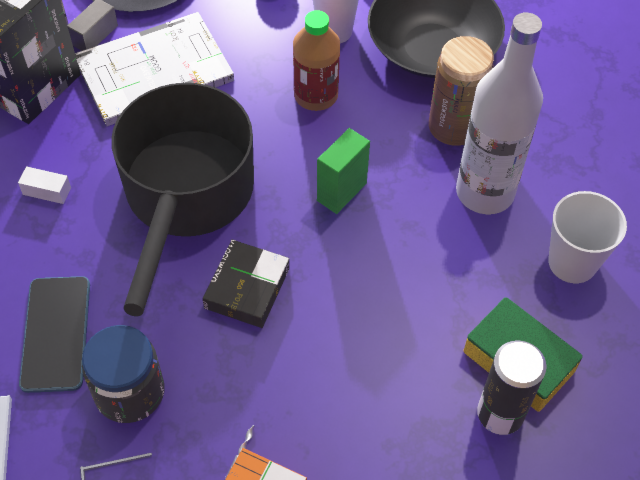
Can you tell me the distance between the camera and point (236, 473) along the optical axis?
1066 millimetres

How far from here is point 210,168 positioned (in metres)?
1.350

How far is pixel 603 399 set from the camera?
1.188 metres

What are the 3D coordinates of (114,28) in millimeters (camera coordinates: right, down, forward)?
(-290, -299, 1480)

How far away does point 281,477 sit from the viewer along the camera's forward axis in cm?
106.4

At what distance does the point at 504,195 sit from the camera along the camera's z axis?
4.236 ft

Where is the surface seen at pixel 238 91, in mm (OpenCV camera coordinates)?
(-111, -202, 1424)

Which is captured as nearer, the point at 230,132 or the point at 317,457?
the point at 317,457

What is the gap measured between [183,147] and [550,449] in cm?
59.6

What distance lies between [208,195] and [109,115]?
9.28 inches

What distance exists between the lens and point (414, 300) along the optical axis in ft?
4.115

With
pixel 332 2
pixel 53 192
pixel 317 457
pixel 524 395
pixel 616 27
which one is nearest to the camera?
pixel 524 395

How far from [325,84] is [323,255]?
0.235 m

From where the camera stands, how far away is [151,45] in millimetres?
1447

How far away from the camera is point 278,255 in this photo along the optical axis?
4.118ft

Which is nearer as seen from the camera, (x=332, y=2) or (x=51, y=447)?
(x=51, y=447)

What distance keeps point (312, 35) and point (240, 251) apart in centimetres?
28.8
